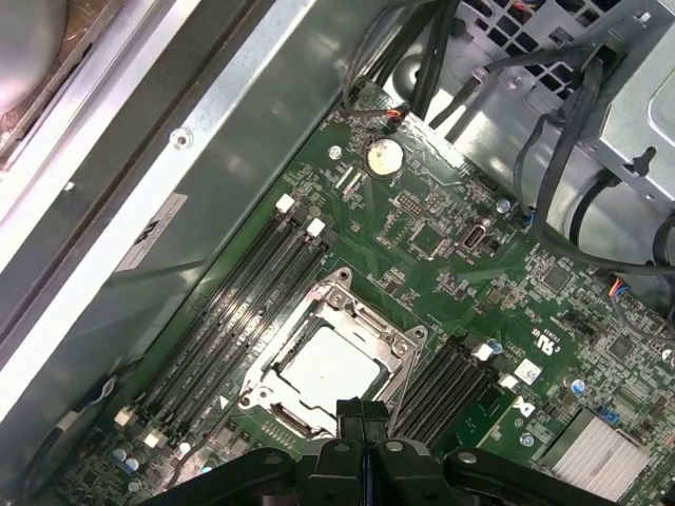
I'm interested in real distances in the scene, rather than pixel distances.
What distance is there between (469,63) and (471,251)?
11.6 centimetres

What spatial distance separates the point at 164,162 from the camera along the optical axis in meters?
0.090

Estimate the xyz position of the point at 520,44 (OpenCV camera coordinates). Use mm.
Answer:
(101, -118, 228)

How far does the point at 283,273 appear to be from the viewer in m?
0.240

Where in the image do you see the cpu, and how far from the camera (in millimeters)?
(325,369), 239 millimeters

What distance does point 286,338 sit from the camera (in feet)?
0.799

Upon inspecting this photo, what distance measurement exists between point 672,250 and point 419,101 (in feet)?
0.614

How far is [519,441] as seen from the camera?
0.254 m

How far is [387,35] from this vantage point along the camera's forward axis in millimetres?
248

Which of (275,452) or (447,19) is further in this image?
(447,19)

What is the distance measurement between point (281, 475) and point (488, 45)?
0.835ft

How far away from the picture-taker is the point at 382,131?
0.784 ft

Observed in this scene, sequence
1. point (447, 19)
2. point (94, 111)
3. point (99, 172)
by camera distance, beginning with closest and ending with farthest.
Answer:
1. point (99, 172)
2. point (447, 19)
3. point (94, 111)

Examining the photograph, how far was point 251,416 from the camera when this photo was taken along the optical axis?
0.249m

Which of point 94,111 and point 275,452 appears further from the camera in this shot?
point 94,111

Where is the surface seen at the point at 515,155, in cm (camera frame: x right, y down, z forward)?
(11.0, -6.3, 25.6)

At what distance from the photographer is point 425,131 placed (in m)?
0.240

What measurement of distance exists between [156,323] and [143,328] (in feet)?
0.043
